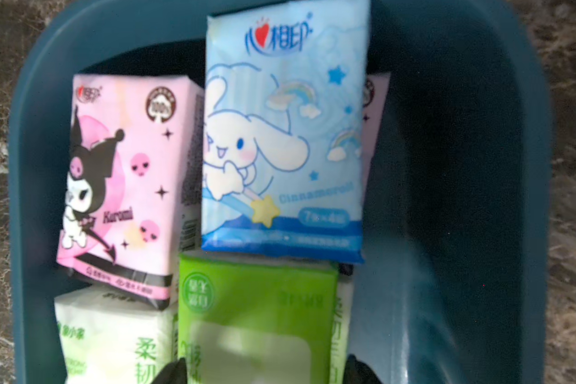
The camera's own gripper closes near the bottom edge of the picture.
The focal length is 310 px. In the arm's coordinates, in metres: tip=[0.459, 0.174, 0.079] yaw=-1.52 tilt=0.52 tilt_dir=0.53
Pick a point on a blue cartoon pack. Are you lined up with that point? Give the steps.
Blue cartoon pack: pixel (282, 183)
Where the gripper would land: (263, 373)
Gap right in the picture ≈ 0.006 m
Gap up in the picture ≈ 0.055 m
Picture right, in the arm's axes = (cos(yaw), sin(yaw)) = (cos(-1.52), sin(-1.52)) = (0.051, -0.999)
Picture up, in the arm's axes = (-sin(yaw), cos(yaw)) = (0.999, 0.051)
Move = gap right · picture right + gap up · picture up = 0.006 · (0.051, -0.999) + 0.055 · (0.999, 0.051) = (0.055, -0.003) m
Goal = tip + move = (0.459, 0.174) + (0.055, -0.003) = (0.514, 0.171) m
Length of the move = √(0.055² + (-0.003)²) = 0.055 m
Lined up (within 0.02 m)? 0.055 ≥ 0.02, so no
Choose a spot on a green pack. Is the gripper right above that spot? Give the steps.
Green pack: pixel (254, 319)
Where the gripper would land: (263, 373)
Gap right in the picture ≈ -0.002 m
Gap up in the picture ≈ 0.015 m
Picture right, in the arm's axes = (cos(yaw), sin(yaw)) = (cos(-1.52), sin(-1.52)) = (0.051, -0.999)
Picture up, in the arm's axes = (-sin(yaw), cos(yaw)) = (0.999, 0.051)
Move = gap right · picture right + gap up · picture up = -0.002 · (0.051, -0.999) + 0.015 · (0.999, 0.051) = (0.015, 0.003) m
Goal = tip + move = (0.459, 0.174) + (0.015, 0.003) = (0.474, 0.177) m
Length of the move = √(0.015² + 0.003²) = 0.015 m
Lined up (within 0.02 m)? 0.015 < 0.02, so yes
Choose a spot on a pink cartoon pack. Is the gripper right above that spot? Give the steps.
Pink cartoon pack: pixel (132, 198)
Where the gripper would land: (263, 373)
Gap right in the picture ≈ -0.046 m
Gap up in the picture ≈ 0.050 m
Picture right, in the arm's axes = (cos(yaw), sin(yaw)) = (cos(-1.52), sin(-1.52)) = (0.051, -0.999)
Picture up, in the arm's axes = (-sin(yaw), cos(yaw)) = (0.999, 0.051)
Move = gap right · picture right + gap up · picture up = -0.046 · (0.051, -0.999) + 0.050 · (0.999, 0.051) = (0.048, 0.049) m
Goal = tip + move = (0.459, 0.174) + (0.048, 0.049) = (0.507, 0.223) m
Length of the move = √(0.048² + 0.049²) = 0.069 m
Lined up (within 0.02 m)? 0.069 ≥ 0.02, so no
